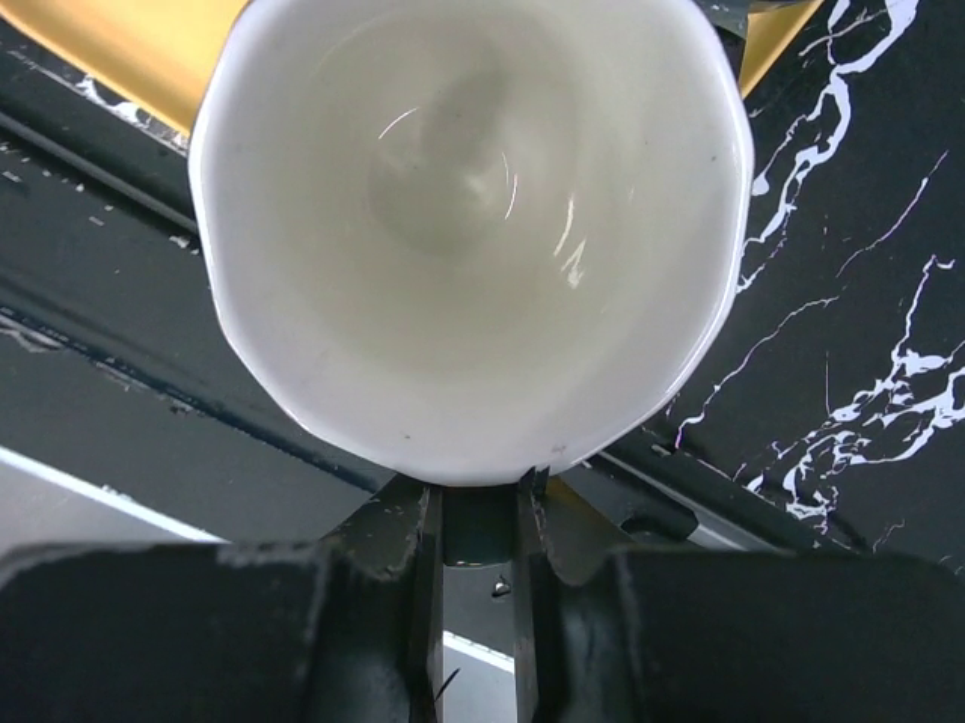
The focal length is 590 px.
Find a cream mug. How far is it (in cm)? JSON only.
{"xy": [471, 207], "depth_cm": 14.1}
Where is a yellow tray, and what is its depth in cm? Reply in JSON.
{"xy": [153, 51], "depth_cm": 18.3}
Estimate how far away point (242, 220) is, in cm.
8.8
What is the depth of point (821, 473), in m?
0.270
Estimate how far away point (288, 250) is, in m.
0.100
